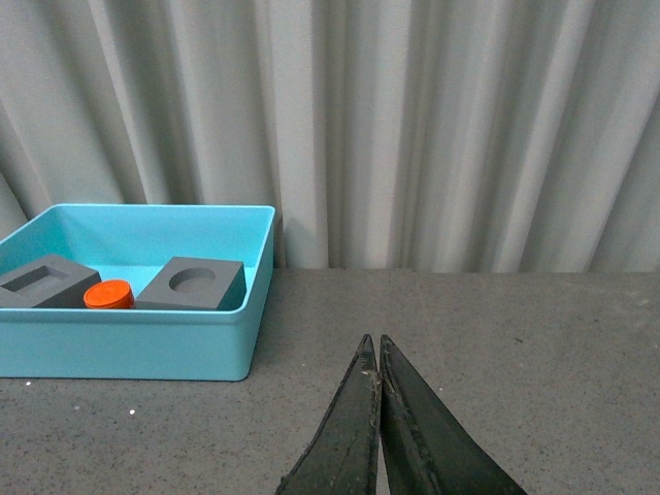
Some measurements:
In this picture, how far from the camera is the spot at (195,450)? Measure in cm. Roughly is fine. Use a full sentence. From where the picture was taken, the spot at (195,450) is about 37 cm away.
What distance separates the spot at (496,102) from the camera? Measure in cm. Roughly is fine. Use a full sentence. The camera's distance to the spot at (496,102) comes out to 52 cm.
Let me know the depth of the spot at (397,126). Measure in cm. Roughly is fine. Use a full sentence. The spot at (397,126) lies at roughly 54 cm from the camera.
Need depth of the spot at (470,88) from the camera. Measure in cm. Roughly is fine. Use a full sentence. The photo places the spot at (470,88) at a depth of 52 cm.
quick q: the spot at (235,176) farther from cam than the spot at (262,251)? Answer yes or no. yes
